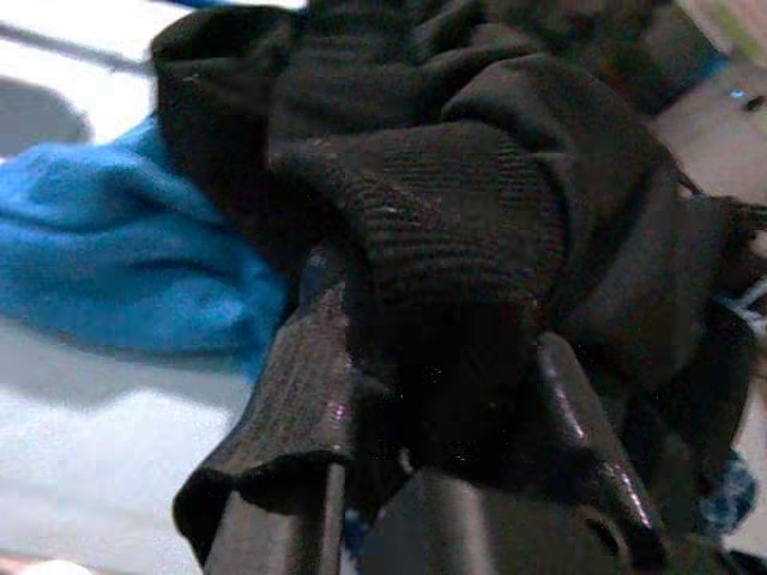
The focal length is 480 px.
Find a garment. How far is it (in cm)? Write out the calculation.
Pixel: (121, 258)
Opposite edges: (121, 347), (159, 138)
Span in pixels = √((159 − 121)² + (347 − 138)²) = 212 px
Actual span ≈ 7.1 cm
Distance = focal length × actual span / span in pixels = 480 × 7.1 / 212 = 16.1 cm
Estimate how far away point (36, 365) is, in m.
0.145
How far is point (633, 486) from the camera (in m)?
0.059
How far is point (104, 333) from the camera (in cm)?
15.5
